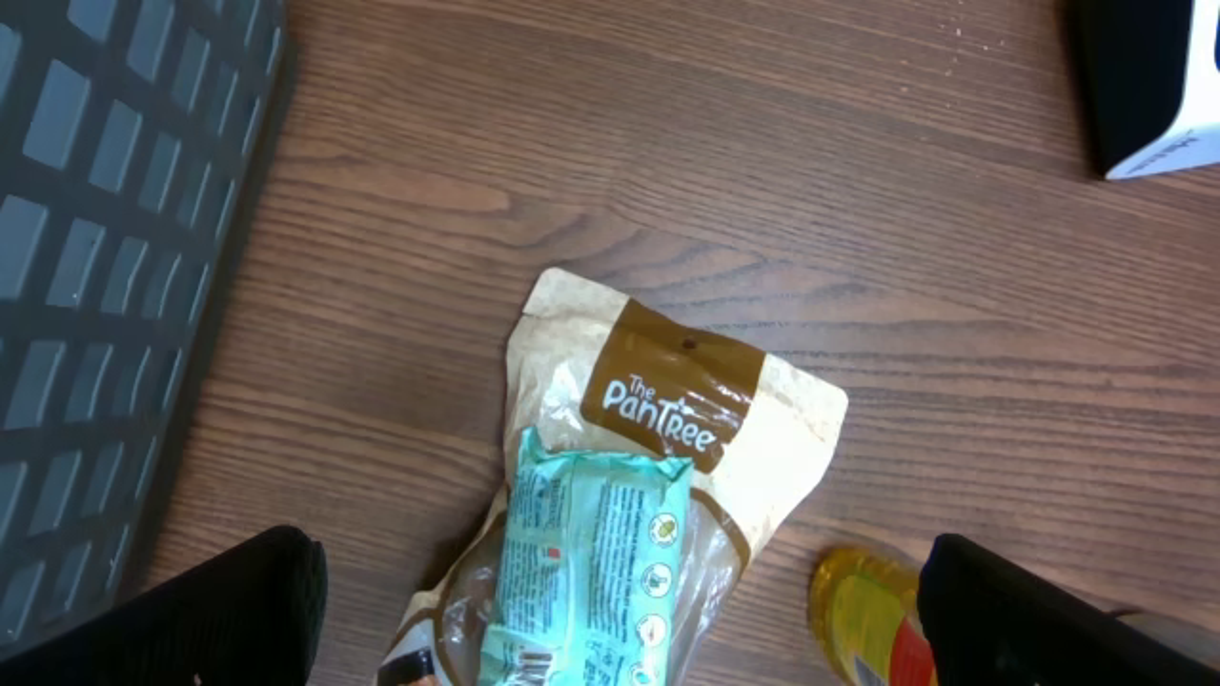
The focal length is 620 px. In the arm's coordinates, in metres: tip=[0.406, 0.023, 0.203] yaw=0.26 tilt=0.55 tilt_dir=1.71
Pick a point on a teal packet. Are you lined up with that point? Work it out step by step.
Teal packet: at (586, 589)
Where the gripper would land: (579, 462)
Error right in the picture ≈ 0.003 m
Error up in the picture ≈ -0.048 m
Picture right, in the arm's axes = (cos(yaw), sin(yaw)) = (cos(0.26), sin(0.26)) = (0.966, 0.257)
Picture up, in the arm's axes = (-sin(yaw), cos(yaw)) = (-0.257, 0.966)
Move = error right × picture right + error up × picture up = 0.003 × (0.966, 0.257) + (-0.048) × (-0.257, 0.966) = (0.015, -0.046) m
Goal = tip + move = (0.406, 0.023) + (0.015, -0.046) = (0.421, -0.023) m
Distance to move = √(0.015² + (-0.046)²) = 0.048 m
Lined up (within 0.02 m)? 0.048 ≥ 0.02, so no
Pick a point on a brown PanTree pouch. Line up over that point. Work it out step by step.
Brown PanTree pouch: at (630, 382)
Where the gripper would land: (579, 462)
Error right in the picture ≈ 0.022 m
Error up in the picture ≈ 0.033 m
Picture right, in the arm's axes = (cos(yaw), sin(yaw)) = (cos(0.26), sin(0.26)) = (0.966, 0.257)
Picture up, in the arm's axes = (-sin(yaw), cos(yaw)) = (-0.257, 0.966)
Move = error right × picture right + error up × picture up = 0.022 × (0.966, 0.257) + 0.033 × (-0.257, 0.966) = (0.013, 0.038) m
Goal = tip + move = (0.406, 0.023) + (0.013, 0.038) = (0.419, 0.061) m
Distance to move = √(0.013² + 0.038²) = 0.040 m
Lined up already (within 0.02 m)? 0.040 ≥ 0.02, so no
